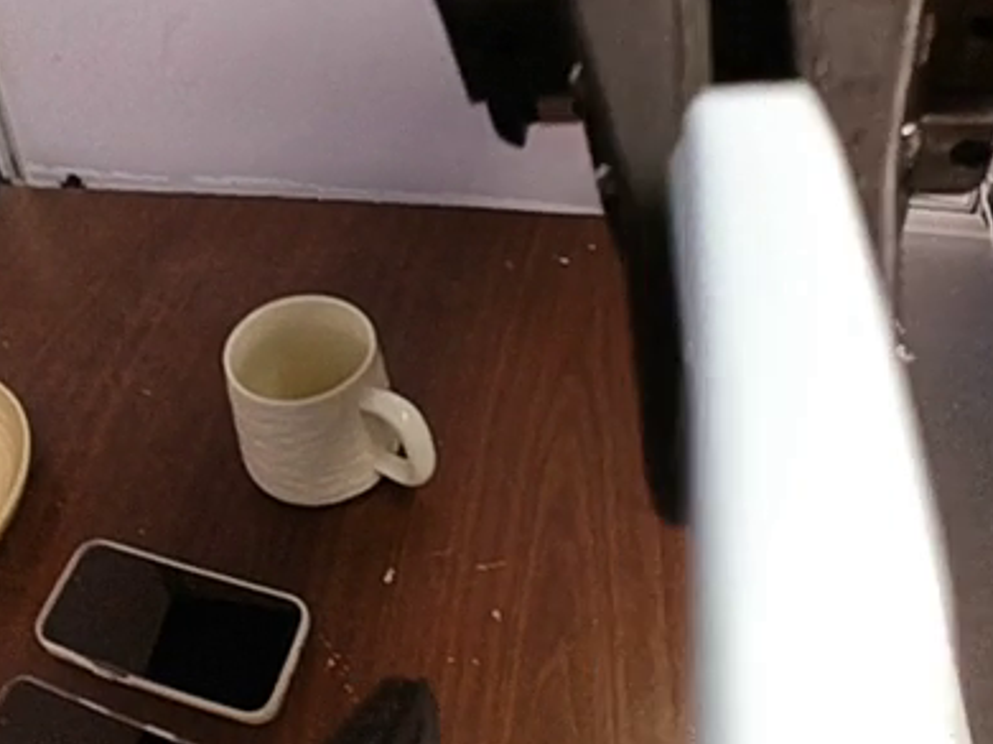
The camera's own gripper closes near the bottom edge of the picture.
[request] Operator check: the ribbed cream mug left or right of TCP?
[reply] Left.
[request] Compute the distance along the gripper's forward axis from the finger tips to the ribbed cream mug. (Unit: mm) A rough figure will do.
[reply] 304 millimetres.
